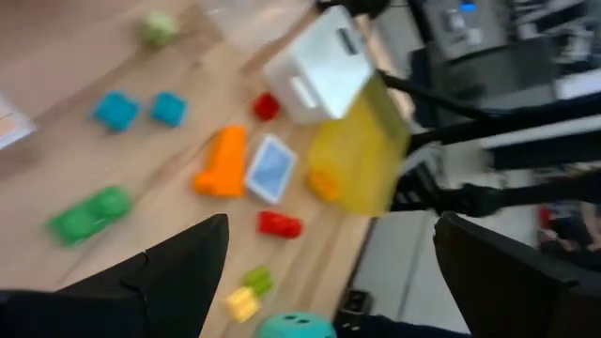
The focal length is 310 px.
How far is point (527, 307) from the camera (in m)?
0.065
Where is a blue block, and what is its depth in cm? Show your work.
Position in the image: (170, 107)
Edges: (163, 122), (175, 93)
Apparent size = √((175 - 163)² + (122 - 93)²) = 31 px
Physical size ≈ 3.7 cm
Depth = focal length · physical size / apparent size = 310 · 3.7 / 31 = 37.0 cm
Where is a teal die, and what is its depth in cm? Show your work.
Position in the image: (295, 324)
Edges: (263, 324), (331, 324)
Apparent size = 331 - 263 = 68 px
Physical size ≈ 9.2 cm
Depth = focal length · physical size / apparent size = 310 · 9.2 / 68 = 41.9 cm
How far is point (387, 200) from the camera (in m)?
0.587
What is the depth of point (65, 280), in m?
0.279
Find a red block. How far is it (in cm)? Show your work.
Position in the image: (266, 106)
Edges: (257, 116), (275, 98)
Apparent size = √((275 - 257)² + (116 - 98)²) = 25 px
Physical size ≈ 4.0 cm
Depth = focal length · physical size / apparent size = 310 · 4.0 / 25 = 49.6 cm
